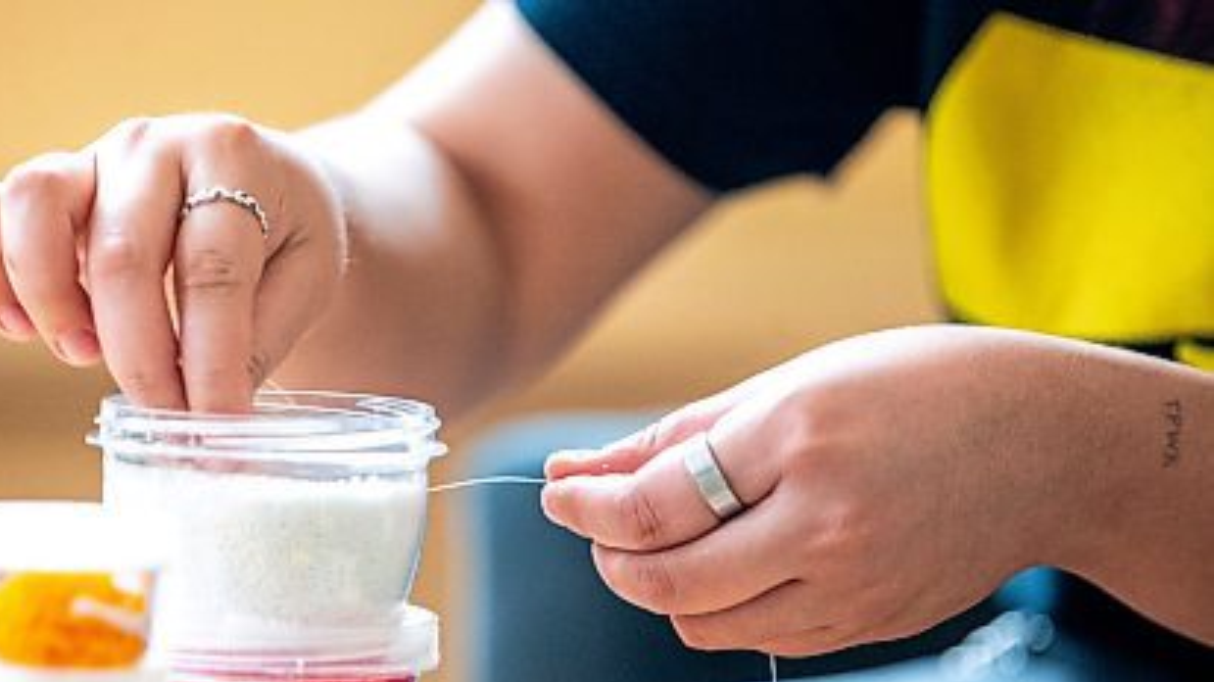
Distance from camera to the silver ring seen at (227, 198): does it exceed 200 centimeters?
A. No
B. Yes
A
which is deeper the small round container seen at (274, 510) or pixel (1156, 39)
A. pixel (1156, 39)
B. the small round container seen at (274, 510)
A
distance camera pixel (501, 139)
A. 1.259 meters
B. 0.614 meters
A
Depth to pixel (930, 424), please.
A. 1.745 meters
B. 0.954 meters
B
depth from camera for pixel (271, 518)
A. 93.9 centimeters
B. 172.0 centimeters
A
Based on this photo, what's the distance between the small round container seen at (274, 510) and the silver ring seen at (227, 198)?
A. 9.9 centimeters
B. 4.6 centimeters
A
